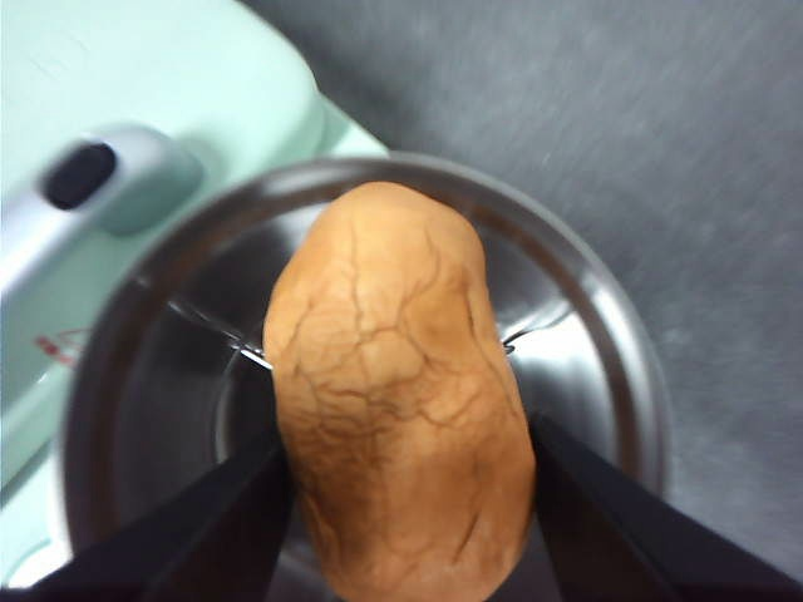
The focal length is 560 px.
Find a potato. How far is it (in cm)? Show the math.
Position in the image: (403, 423)
Edges: (279, 428), (509, 370)
Size in pixels = √((509 - 279)² + (428 - 370)²) = 237 px
Physical size ≈ 4.1 cm
Depth = focal length × physical size / size in pixels = 560 × 4.1 / 237 = 9.7 cm
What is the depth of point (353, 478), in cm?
9.2
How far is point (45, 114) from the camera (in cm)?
19.9
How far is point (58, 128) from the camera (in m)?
0.199
